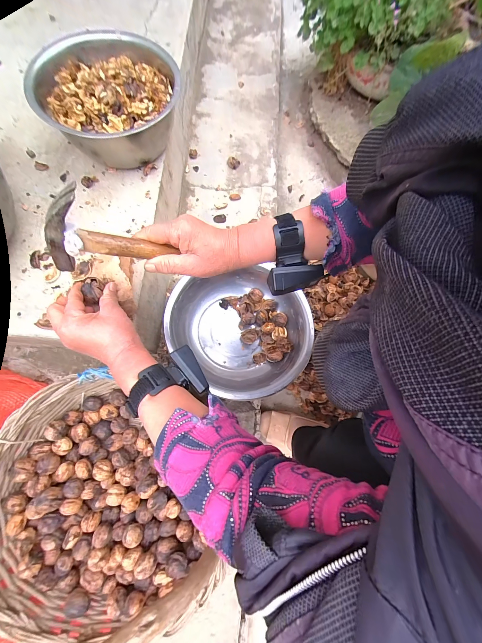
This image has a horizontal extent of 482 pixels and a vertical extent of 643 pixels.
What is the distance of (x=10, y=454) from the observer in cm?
43.1

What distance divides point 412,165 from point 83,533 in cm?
66.5

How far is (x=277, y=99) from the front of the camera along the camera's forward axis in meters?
0.847

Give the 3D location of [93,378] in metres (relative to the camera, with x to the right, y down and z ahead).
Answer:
(-0.256, 0.099, 0.437)

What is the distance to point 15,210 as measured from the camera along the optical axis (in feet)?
1.556

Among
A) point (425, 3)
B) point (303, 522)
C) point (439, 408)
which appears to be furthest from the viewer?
point (425, 3)

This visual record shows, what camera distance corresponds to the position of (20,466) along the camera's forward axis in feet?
1.384

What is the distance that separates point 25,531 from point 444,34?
1.556 metres

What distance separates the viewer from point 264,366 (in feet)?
1.860

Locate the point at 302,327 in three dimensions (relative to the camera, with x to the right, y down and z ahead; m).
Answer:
(0.136, 0.013, 0.560)

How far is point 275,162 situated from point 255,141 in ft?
0.304

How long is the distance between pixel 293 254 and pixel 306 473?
0.242 m

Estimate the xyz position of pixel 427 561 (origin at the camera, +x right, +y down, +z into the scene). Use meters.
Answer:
(0.068, 0.087, 0.092)

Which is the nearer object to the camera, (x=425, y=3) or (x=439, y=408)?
(x=439, y=408)

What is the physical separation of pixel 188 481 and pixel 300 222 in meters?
0.304

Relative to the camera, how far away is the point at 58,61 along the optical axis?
1.441 ft

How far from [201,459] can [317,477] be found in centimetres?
10.4

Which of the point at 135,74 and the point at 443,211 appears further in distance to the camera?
the point at 135,74

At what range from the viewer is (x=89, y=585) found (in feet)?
1.391

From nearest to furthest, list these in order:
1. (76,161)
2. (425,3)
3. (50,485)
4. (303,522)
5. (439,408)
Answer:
(439,408), (303,522), (50,485), (76,161), (425,3)

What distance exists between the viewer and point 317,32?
2.431 feet

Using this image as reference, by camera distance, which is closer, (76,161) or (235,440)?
(235,440)

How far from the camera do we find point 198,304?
1.943 ft
